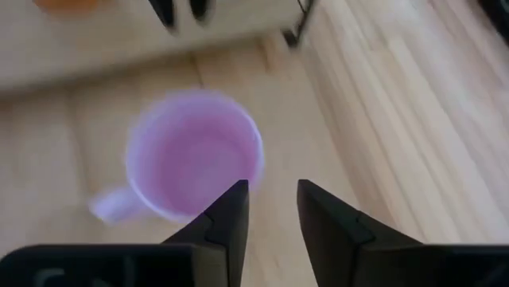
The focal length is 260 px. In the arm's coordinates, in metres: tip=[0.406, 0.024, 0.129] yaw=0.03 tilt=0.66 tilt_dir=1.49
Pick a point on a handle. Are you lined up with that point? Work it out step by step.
Handle: at (117, 206)
Going straight down, the gripper lands at: (250, 209)
Offset right in the image ≈ -0.092 m
Offset up in the image ≈ -0.004 m
Image right, in the arm's axes = (cos(yaw), sin(yaw)) = (cos(0.03), sin(0.03)) = (1.000, 0.030)
Image up, in the arm's axes = (-sin(yaw), cos(yaw)) = (-0.030, 1.000)
Move = offset right × image right + offset up × image up = -0.092 × (1.000, 0.030) + (-0.004) × (-0.030, 1.000) = (-0.092, -0.007) m
Goal = tip + move = (0.406, 0.024) + (-0.092, -0.007) = (0.314, 0.017) m
Length of the move = √((-0.092)² + (-0.007)²) = 0.092 m
Lined up (within 0.02 m)? 0.092 ≥ 0.02, so no
